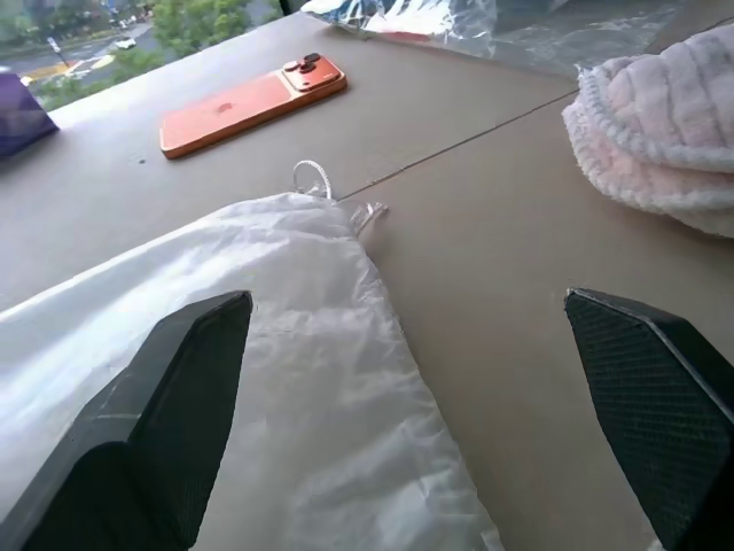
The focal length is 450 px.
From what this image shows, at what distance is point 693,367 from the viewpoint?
6.3cm

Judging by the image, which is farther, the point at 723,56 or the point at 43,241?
the point at 43,241

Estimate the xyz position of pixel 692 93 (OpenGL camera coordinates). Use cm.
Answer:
(12.5, 7.0, -17.1)

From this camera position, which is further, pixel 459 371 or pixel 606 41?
pixel 606 41

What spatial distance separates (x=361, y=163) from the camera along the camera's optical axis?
0.901 ft

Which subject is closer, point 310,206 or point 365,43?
point 310,206

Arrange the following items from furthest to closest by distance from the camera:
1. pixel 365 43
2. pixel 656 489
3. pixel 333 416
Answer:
pixel 365 43
pixel 333 416
pixel 656 489

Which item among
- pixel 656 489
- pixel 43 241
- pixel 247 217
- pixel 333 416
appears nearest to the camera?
pixel 656 489

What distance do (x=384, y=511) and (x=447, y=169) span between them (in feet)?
0.600

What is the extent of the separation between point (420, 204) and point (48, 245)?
0.253 meters

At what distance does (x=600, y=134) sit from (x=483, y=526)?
0.165 meters

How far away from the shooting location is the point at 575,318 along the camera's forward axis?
0.316 feet

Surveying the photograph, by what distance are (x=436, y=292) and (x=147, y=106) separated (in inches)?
16.49

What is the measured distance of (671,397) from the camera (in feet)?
0.218

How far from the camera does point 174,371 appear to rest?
0.210 feet

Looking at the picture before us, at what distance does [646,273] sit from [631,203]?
0.031m

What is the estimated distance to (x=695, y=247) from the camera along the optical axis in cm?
17.1

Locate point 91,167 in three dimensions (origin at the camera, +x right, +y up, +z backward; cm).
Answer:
(-23.6, 9.4, -38.6)

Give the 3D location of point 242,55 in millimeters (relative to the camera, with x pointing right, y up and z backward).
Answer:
(-137, 246, -501)

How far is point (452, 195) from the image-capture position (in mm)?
232

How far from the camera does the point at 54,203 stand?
1.149 ft

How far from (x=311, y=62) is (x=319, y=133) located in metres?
0.113

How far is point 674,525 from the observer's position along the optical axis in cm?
6.6
